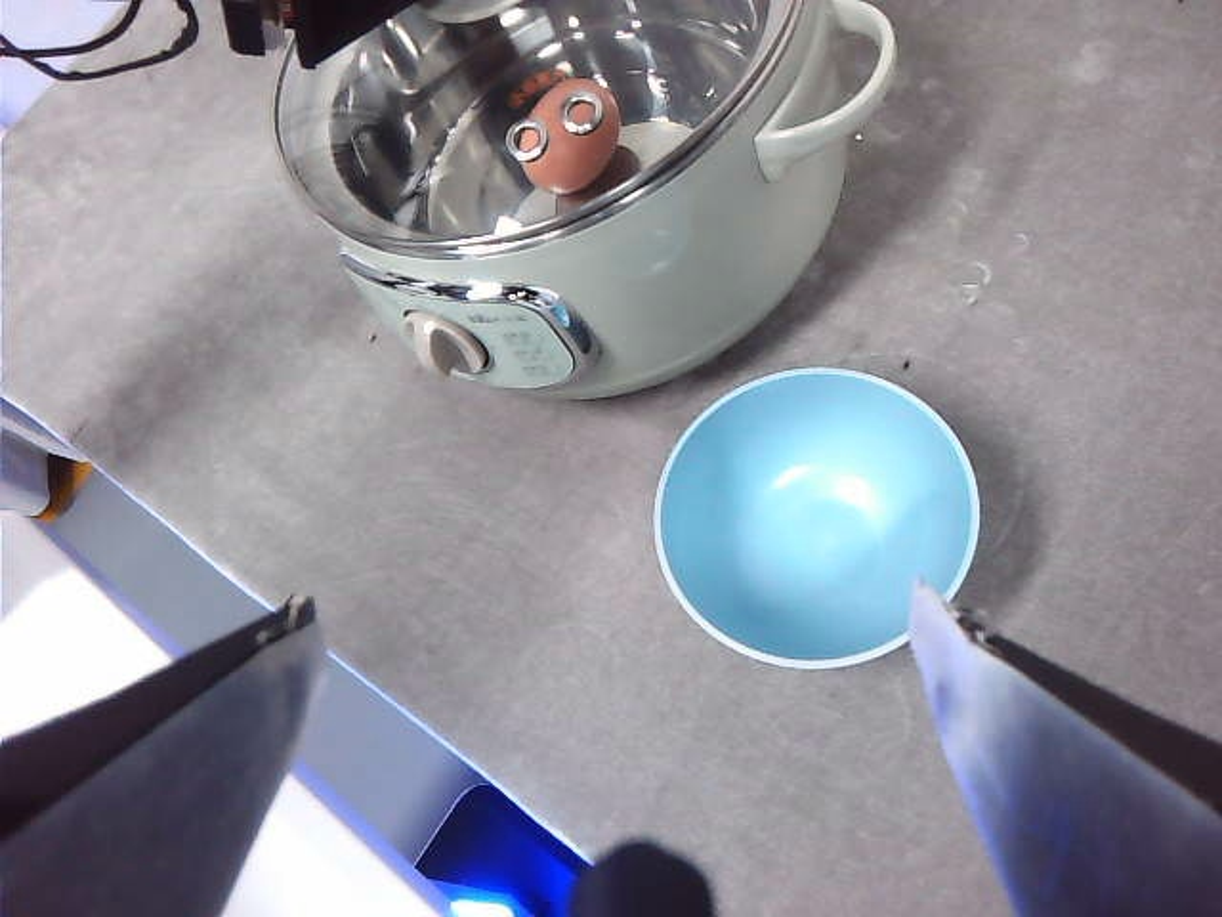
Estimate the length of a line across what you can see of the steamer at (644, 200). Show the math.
Real size ≈ 23.0 cm
Opposite edges: (302, 200), (837, 200)
Apparent size = 837 − 302 = 535 px
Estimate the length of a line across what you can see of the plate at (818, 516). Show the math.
Real size ≈ 12.0 cm
Opposite edges: (704, 627), (927, 404)
Apparent size = √((927 − 704)² + (627 − 404)²) = 315 px
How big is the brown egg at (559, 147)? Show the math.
Real size ≈ 5.5 cm
Opposite edges: (528, 179), (612, 95)
Apparent size = √((612 − 528)² + (179 − 95)²) = 119 px
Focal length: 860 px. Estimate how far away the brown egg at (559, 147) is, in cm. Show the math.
Depth = focal length × real size ÷ apparent size = 860 × 5.5 ÷ 119 = 39.7 cm
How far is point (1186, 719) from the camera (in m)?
0.31
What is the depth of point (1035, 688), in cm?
10.2
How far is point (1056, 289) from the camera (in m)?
0.39
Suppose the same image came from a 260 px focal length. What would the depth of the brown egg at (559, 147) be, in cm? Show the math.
Depth = focal length × real size ÷ apparent size = 260 × 5.5 ÷ 119 = 12.0 cm
